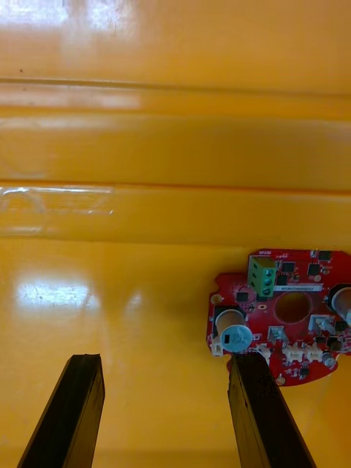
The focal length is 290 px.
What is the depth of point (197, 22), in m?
0.10
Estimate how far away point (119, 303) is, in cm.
16.1
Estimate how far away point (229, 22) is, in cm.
10.4
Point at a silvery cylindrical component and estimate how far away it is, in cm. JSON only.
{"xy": [232, 330], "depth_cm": 13.9}
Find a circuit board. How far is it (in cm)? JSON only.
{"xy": [294, 312], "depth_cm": 15.6}
